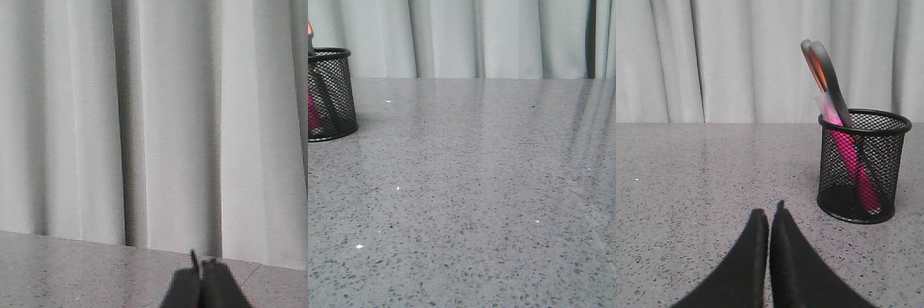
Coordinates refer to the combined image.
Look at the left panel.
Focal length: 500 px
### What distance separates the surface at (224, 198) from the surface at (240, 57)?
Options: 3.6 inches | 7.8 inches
7.8 inches

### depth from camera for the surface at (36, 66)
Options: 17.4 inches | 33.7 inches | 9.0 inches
33.7 inches

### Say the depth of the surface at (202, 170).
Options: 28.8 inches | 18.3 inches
28.8 inches

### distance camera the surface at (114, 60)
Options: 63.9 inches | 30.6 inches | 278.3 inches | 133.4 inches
30.6 inches

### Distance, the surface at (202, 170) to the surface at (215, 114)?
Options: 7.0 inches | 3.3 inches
3.3 inches

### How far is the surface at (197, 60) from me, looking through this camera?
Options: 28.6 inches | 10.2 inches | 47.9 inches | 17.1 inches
28.6 inches

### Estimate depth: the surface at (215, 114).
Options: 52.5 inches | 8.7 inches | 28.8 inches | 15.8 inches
28.8 inches

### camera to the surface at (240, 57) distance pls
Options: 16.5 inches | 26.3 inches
26.3 inches

